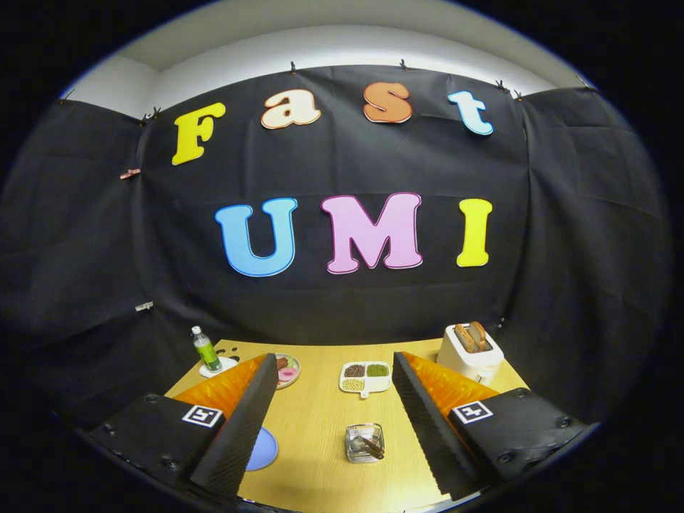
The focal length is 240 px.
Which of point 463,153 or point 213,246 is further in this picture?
point 213,246

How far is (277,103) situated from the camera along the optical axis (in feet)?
2.450

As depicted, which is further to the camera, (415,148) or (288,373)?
(415,148)

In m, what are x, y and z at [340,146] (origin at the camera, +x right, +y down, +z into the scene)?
(-0.003, -0.461, 0.775)

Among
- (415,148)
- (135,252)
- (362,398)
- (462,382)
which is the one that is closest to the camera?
(462,382)

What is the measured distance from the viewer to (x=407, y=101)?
71.9 centimetres

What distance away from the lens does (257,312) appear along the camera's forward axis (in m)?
0.924

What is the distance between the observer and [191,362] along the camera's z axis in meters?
0.955

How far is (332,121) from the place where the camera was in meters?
0.755

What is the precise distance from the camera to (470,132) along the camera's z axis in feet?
2.368

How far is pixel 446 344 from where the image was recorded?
57.2 centimetres

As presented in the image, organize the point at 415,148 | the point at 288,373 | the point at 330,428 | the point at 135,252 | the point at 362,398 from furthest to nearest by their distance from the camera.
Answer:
1. the point at 135,252
2. the point at 415,148
3. the point at 288,373
4. the point at 362,398
5. the point at 330,428

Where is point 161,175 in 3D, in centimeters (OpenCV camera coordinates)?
(-87.0, -46.5, 83.2)

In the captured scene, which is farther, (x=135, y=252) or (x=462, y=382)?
(x=135, y=252)

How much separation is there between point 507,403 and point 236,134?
1.093 meters

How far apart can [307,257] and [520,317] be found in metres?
0.988

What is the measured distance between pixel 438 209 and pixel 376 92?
0.604 m

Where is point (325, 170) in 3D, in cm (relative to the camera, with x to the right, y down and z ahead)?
(-5.8, -35.6, 79.5)

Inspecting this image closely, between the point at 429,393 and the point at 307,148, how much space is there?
89.0 cm

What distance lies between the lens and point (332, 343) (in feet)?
3.050

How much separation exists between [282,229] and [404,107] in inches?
29.10

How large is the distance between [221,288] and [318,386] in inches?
24.24

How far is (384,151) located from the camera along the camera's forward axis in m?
0.769
